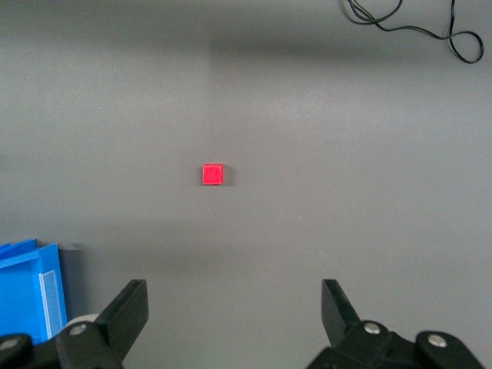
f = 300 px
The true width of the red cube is 4.0 centimeters.
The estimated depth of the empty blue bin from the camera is 63.0 centimeters.
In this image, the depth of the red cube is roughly 57.2 centimeters.
